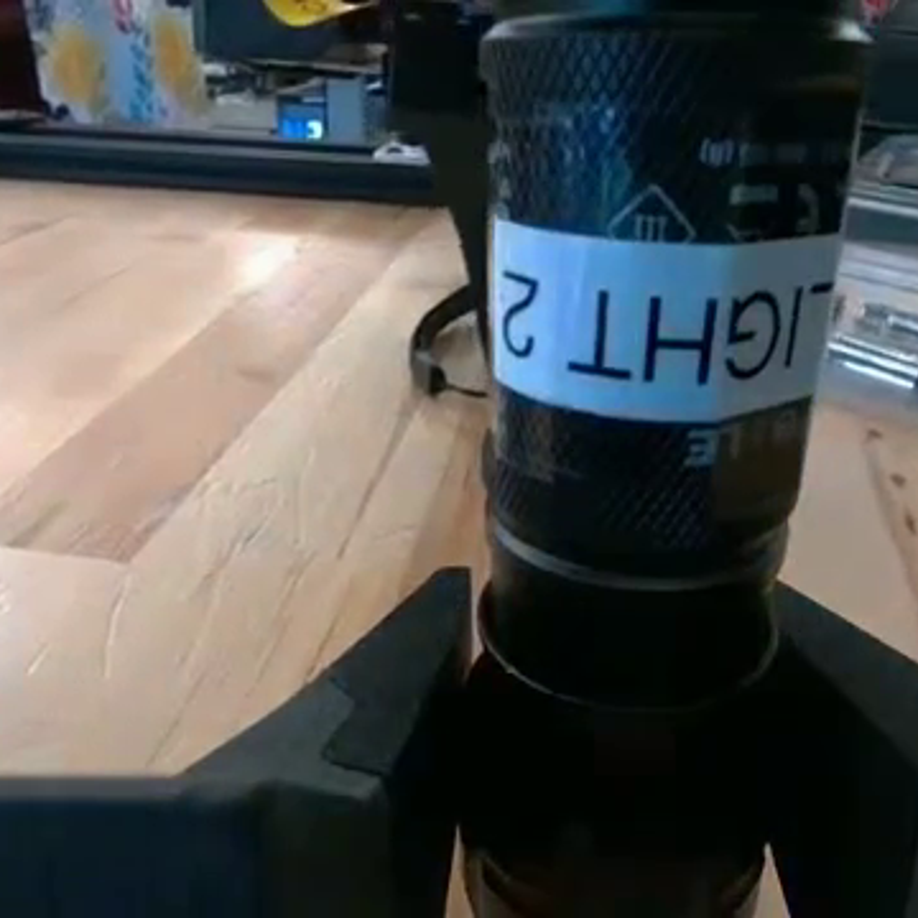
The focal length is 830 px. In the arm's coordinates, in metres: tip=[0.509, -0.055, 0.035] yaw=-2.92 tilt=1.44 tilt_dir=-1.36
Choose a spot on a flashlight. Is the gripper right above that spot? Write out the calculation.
Flashlight: at (669, 332)
Going straight down, the gripper lands at: (568, 834)
Error right in the picture ≈ -0.001 m
Error up in the picture ≈ -0.029 m, ignoring height (the point only appears above the landing spot because of the viewpoint)
Picture right, in the arm's axes = (cos(yaw), sin(yaw)) = (cos(-2.92), sin(-2.92)) = (-0.976, -0.220)
Picture up, in the arm's axes = (-sin(yaw), cos(yaw)) = (0.220, -0.976)
Move = error right * picture right + error up * picture up = -0.001 * (-0.976, -0.220) + (-0.029) * (0.220, -0.976) = (-0.005, 0.029) m
Target = tip + move = (0.509, -0.055) + (-0.005, 0.029) = (0.504, -0.026) m
Distance to move = sqrt((-0.005)^2 + 0.029^2) = 0.029 m
Lined up (within 0.02 m)? 0.029 >= 0.02, so no
